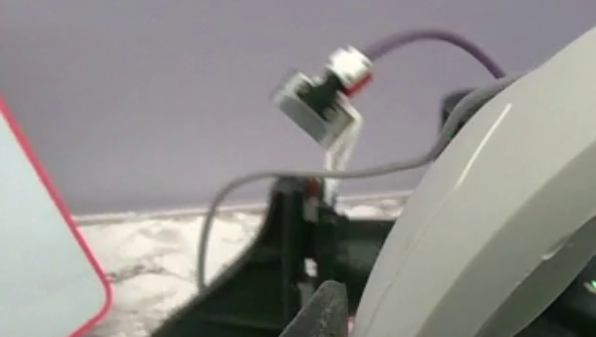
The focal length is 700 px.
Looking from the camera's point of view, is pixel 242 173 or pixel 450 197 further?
pixel 242 173

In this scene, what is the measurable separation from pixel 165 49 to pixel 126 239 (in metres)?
0.21

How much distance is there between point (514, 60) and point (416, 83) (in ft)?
0.45

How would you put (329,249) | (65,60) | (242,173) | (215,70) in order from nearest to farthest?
(329,249) → (65,60) → (215,70) → (242,173)

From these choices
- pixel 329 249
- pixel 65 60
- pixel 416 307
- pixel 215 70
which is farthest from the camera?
pixel 215 70

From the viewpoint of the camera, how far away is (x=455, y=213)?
78mm

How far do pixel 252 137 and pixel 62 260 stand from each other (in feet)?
0.83

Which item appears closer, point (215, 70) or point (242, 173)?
point (215, 70)

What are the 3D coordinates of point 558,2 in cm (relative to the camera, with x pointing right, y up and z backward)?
(31.6, 20.3, -82.0)

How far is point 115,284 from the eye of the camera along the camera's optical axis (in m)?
0.73

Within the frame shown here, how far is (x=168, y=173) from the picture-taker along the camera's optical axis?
2.644 feet

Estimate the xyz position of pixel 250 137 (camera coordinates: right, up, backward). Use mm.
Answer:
(-50, 34, -810)

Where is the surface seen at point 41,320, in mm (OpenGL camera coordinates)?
(-213, -129, -624)

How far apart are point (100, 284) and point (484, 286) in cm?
63.1

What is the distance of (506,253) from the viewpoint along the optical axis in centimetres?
7.3

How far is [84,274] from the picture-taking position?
658 millimetres

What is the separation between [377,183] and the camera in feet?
3.03

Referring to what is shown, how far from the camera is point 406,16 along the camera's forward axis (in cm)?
76.7

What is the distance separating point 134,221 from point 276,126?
0.616 ft

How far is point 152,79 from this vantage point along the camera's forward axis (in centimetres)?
71.9

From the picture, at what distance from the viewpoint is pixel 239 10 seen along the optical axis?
0.70 m
